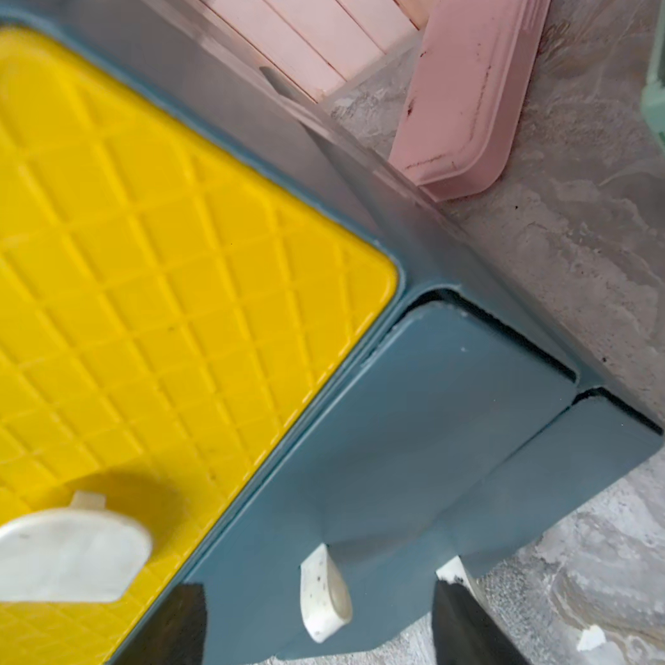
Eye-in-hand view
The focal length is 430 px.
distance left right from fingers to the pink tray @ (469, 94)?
Right: 9 centimeters.
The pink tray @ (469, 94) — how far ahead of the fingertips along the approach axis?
25 centimeters.
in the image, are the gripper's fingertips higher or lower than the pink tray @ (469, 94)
Lower.
